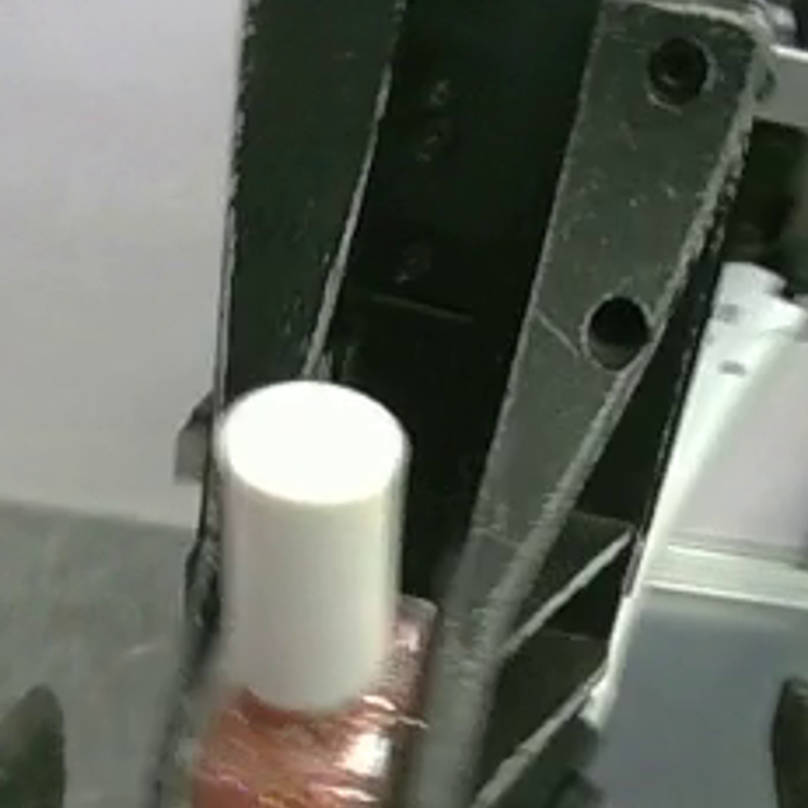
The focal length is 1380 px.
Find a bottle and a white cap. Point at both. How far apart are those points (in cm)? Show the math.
Bottle: at (320, 655), depth ≈ 13.1 cm
White cap: at (313, 456), depth ≈ 12.1 cm
Difference in the image plane ≈ 1.8 cm
Depth difference = 13.1 - 12.1 = 1.0 cm
Distance = sqrt(difference in the image plane^2 + depth difference^2) = sqrt(1.8^2 + 1.0^2) = 2.1 cm
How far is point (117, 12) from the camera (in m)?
0.68
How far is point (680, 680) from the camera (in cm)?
78.3
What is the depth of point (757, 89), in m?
0.16
